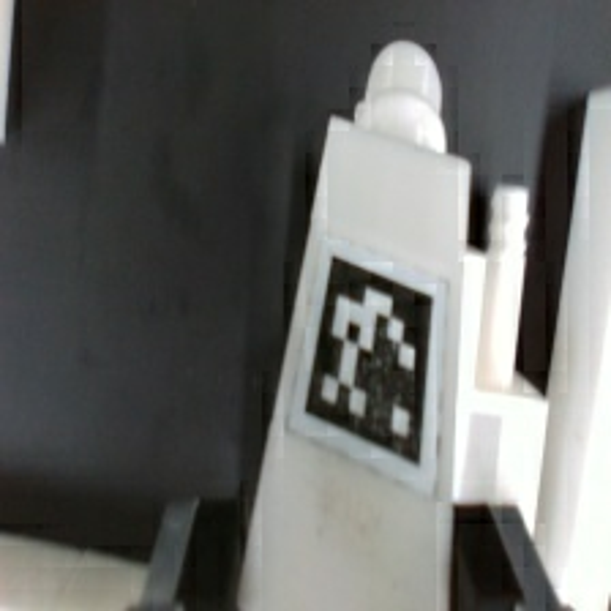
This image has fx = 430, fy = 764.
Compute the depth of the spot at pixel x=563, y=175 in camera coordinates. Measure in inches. Around 7.6 inches.
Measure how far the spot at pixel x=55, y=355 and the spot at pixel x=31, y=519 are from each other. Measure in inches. Somewhere around 1.7 inches.
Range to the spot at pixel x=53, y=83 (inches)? Close to 6.8 inches.
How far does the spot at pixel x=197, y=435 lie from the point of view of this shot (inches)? Roughly 7.5 inches from the viewpoint.
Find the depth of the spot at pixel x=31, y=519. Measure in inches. Roughly 7.5 inches from the viewpoint.
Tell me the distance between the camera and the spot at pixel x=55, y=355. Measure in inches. It's about 7.2 inches away.
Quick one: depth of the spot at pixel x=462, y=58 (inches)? The depth is 7.2 inches.
